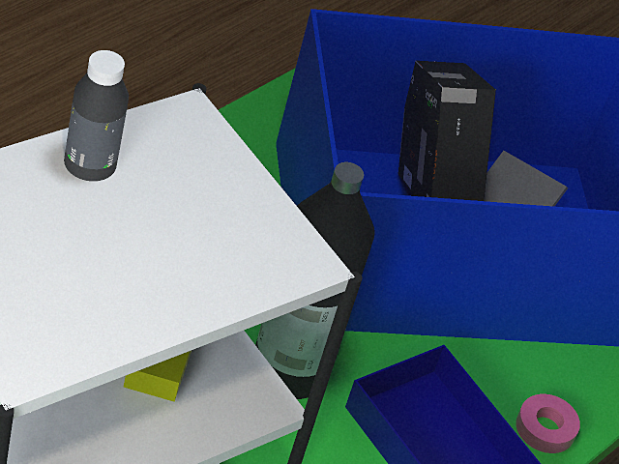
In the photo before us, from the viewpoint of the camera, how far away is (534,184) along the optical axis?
7.503ft

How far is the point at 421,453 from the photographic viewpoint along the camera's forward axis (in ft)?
6.756

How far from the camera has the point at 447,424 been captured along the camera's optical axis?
2095 millimetres

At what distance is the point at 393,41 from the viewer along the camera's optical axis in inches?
88.24

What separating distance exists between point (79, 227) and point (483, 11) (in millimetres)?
2092

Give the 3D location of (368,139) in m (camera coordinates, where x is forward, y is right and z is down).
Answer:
(2.358, 0.074, -0.115)

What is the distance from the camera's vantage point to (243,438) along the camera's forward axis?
5.764ft

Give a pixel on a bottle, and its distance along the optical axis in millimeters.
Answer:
[97,119], 1612 millimeters

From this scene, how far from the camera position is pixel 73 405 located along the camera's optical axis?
1.744 metres

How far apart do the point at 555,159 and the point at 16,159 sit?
94.3 cm

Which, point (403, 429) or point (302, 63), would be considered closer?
point (403, 429)

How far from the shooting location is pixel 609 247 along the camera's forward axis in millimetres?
2102

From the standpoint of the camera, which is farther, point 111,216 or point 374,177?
point 374,177

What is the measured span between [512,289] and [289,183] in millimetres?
304

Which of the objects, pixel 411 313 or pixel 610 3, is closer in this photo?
pixel 411 313

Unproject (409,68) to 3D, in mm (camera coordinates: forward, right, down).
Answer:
(2276, 120, -197)

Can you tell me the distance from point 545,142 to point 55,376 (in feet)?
3.410

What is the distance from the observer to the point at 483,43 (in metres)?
2.258
